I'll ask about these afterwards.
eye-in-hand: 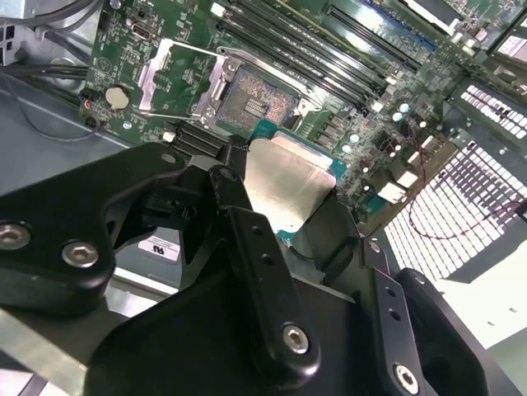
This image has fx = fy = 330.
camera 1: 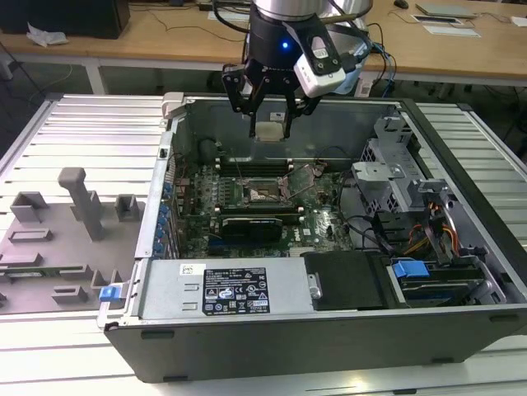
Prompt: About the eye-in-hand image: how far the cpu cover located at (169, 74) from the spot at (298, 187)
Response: Roughly 0.193m in a straight line.

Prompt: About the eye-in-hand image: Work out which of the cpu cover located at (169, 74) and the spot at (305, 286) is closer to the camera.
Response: The spot at (305, 286) is closer to the camera.

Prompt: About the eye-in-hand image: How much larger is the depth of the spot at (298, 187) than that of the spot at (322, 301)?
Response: 0.061m more distance.

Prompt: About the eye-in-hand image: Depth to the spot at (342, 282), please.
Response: 0.111m.

